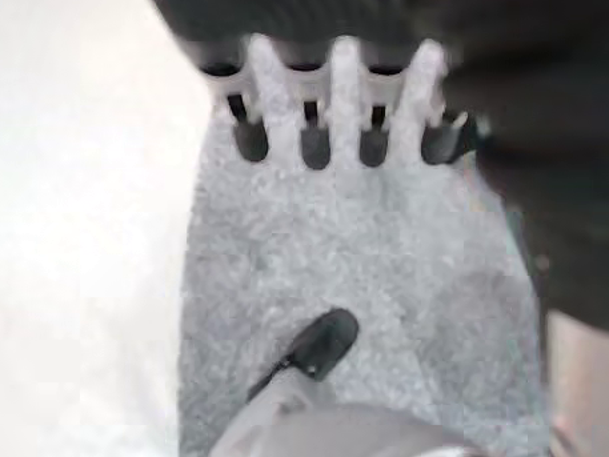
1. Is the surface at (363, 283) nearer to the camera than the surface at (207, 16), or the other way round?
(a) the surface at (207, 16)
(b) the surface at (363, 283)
a
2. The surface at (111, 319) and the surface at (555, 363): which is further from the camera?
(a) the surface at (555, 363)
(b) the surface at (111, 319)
b
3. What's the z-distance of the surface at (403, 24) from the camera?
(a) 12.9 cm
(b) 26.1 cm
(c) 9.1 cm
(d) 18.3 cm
a
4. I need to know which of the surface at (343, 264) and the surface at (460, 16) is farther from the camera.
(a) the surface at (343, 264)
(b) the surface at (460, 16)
a
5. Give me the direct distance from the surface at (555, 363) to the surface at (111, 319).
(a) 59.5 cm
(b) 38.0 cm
a
